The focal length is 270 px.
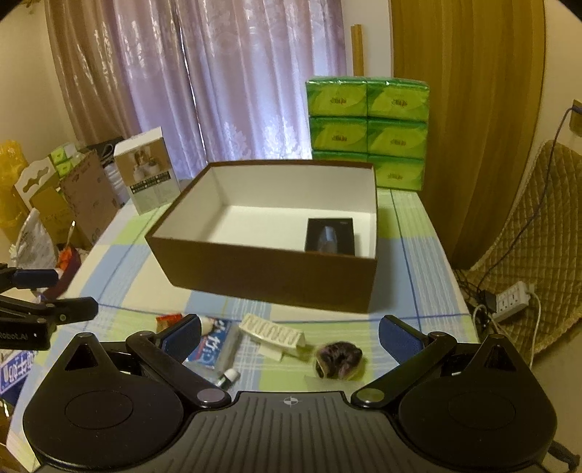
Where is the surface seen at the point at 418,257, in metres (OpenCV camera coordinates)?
(0.227, 0.011, 0.446)

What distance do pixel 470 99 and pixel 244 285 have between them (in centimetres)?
70.5

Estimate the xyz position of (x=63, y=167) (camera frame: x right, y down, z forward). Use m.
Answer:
(-1.256, -0.465, 1.062)

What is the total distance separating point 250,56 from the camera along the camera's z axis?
1148 millimetres

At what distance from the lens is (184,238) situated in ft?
1.60

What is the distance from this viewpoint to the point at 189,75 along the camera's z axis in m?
1.18

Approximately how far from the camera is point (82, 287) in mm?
479

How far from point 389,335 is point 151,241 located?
0.38 metres

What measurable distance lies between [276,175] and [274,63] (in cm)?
103.1

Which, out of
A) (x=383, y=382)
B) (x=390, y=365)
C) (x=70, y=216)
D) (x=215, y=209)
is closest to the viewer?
(x=383, y=382)

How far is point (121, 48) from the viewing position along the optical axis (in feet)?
3.31

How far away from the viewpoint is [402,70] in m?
0.49

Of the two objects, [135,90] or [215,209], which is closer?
[215,209]

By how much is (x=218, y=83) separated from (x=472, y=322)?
153.2cm

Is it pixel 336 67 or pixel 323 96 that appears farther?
pixel 336 67

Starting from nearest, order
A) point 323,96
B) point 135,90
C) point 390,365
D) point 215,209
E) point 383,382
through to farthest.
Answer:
point 383,382, point 390,365, point 323,96, point 215,209, point 135,90

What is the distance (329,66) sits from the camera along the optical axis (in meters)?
1.13

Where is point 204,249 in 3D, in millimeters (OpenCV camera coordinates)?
(-118, -3, 362)

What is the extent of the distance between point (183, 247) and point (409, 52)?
0.63m

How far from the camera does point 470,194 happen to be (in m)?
0.71

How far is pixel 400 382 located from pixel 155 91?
1720 mm

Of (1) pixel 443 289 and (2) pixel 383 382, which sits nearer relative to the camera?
(2) pixel 383 382

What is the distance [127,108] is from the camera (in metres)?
1.26
